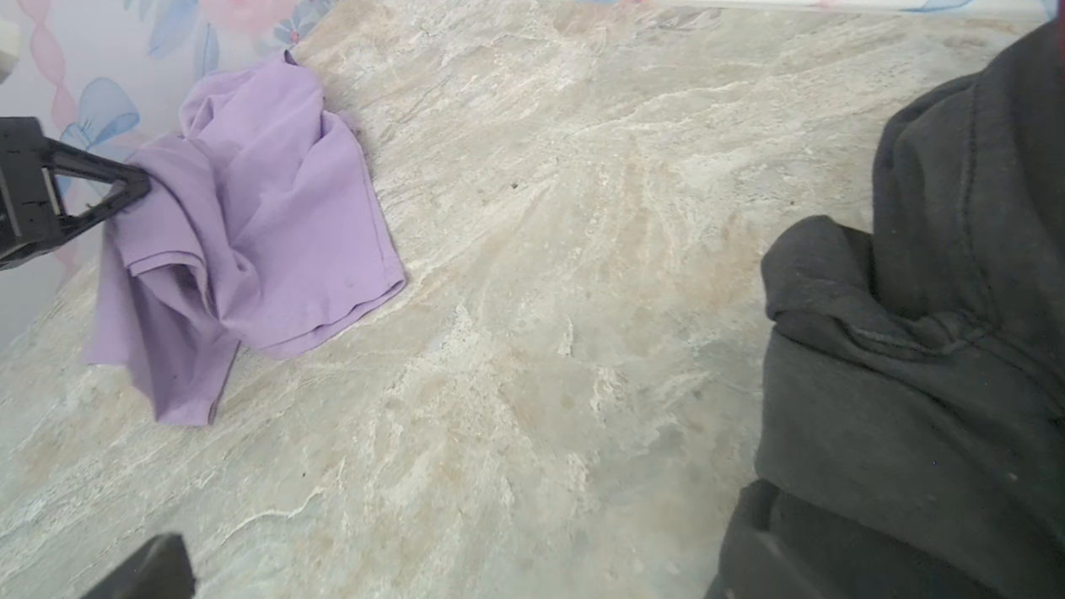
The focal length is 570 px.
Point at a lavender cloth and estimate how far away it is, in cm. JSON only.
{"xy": [250, 223], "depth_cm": 50.1}
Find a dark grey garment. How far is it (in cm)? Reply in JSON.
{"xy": [997, 427], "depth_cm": 17.1}
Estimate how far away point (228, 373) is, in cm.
43.7
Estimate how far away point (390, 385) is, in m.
0.38
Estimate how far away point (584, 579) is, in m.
0.28
